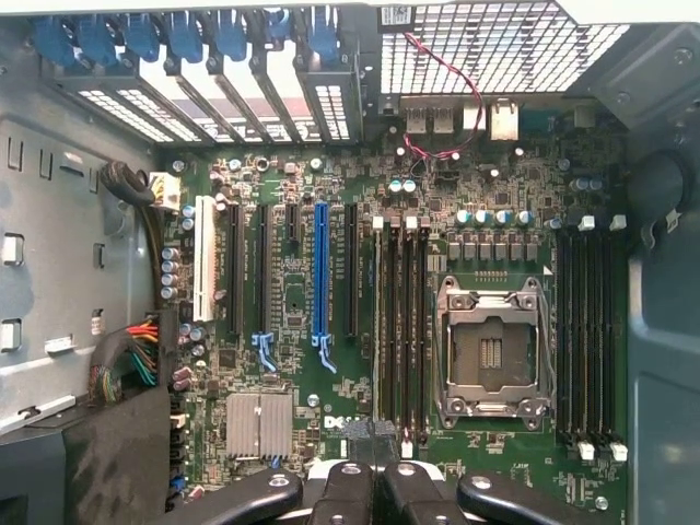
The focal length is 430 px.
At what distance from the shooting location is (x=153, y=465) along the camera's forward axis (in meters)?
0.261

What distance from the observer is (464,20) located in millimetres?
185

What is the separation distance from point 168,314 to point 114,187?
0.092 metres

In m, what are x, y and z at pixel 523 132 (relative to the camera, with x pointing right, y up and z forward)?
(0.120, 0.093, 0.296)

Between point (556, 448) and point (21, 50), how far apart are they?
1.234 ft

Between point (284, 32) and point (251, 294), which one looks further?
point (251, 294)

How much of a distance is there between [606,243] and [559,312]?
56 millimetres

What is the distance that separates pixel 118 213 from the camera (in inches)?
10.58

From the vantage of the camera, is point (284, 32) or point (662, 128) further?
point (662, 128)

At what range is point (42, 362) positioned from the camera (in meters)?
0.208

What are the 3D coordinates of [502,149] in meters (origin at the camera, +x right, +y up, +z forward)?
(0.105, 0.081, 0.294)

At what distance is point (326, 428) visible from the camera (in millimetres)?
299

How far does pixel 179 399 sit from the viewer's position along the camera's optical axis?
0.304 m

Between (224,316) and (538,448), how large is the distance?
0.235 metres

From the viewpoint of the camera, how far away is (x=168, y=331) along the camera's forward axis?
293 millimetres

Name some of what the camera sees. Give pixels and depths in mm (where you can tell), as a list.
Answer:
- green motherboard (296, 296): 303 mm
- red wire (479, 112)

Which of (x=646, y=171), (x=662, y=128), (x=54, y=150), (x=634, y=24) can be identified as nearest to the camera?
(x=634, y=24)

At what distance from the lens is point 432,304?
295 millimetres
